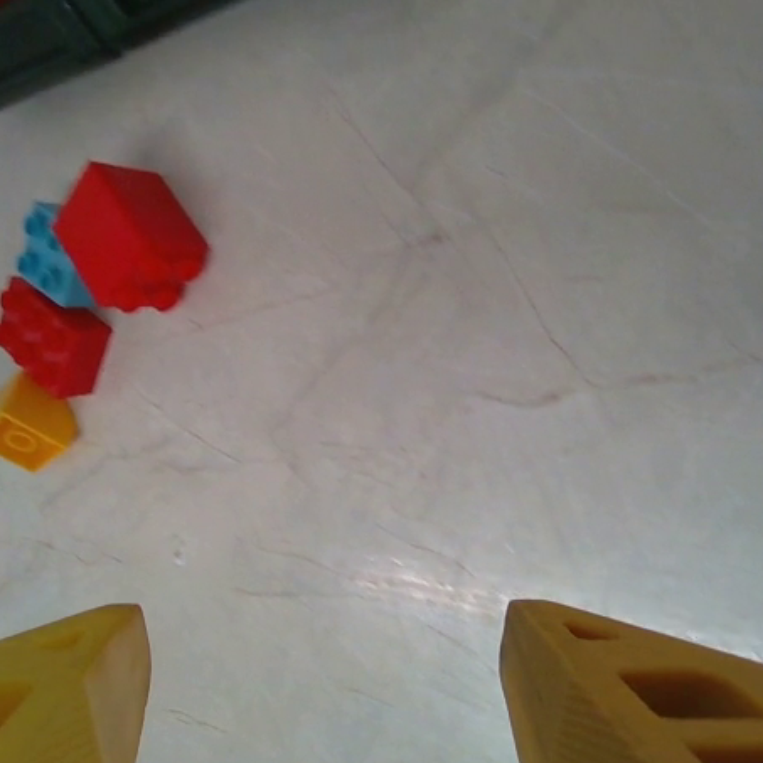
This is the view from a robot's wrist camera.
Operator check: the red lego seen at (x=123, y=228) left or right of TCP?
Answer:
left
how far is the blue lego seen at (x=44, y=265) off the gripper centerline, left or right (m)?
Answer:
left by 0.11
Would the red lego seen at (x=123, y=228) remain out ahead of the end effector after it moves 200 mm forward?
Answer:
No
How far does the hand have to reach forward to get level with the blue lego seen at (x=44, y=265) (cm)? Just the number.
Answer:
19
